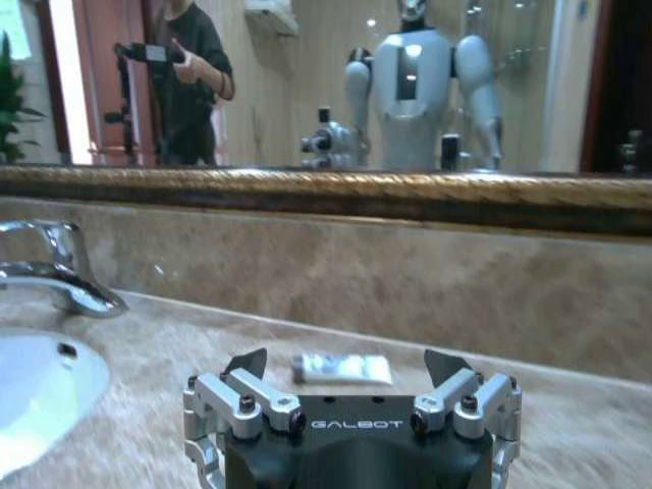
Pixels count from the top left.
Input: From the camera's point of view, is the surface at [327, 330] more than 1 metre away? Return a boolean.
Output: False
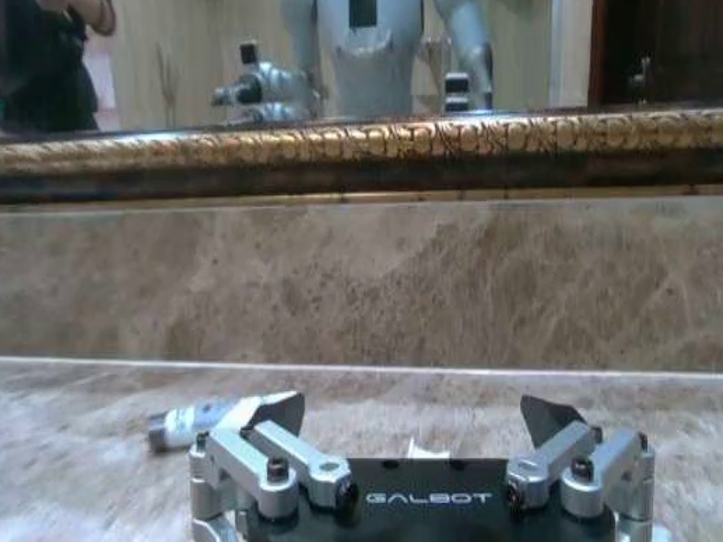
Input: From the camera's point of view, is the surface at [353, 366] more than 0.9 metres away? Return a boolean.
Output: False
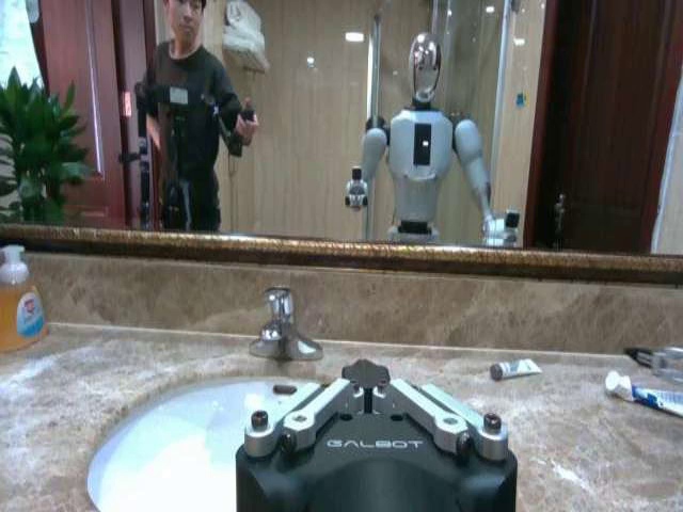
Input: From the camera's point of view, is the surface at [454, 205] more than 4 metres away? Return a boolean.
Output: False
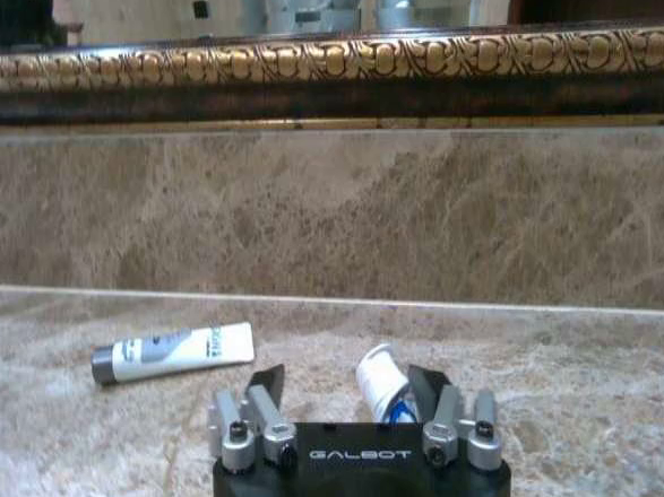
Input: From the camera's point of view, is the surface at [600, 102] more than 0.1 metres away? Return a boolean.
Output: True
